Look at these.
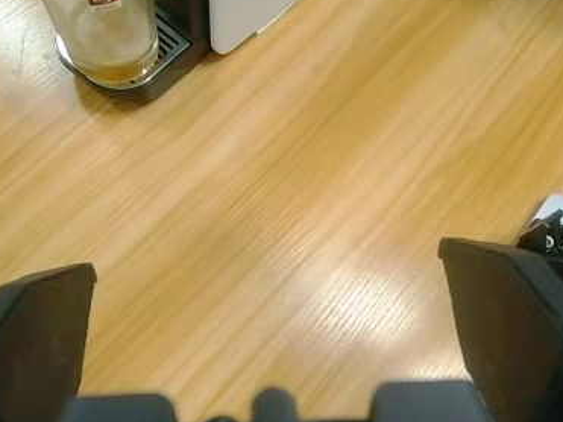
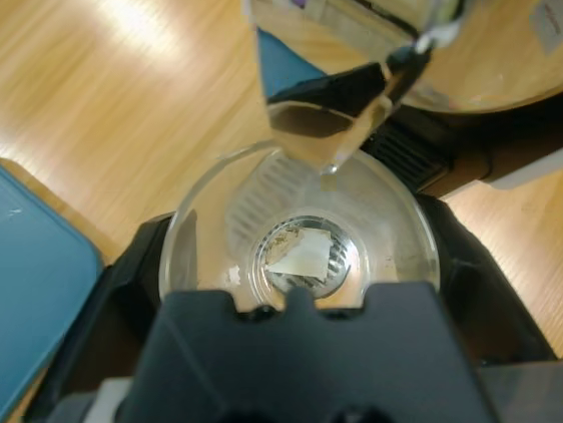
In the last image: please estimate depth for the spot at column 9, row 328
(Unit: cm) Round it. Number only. 20
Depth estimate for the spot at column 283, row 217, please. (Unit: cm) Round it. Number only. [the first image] 34
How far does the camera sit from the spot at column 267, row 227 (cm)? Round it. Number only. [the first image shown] 34
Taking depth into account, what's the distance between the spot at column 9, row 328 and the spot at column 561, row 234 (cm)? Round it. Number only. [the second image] 38
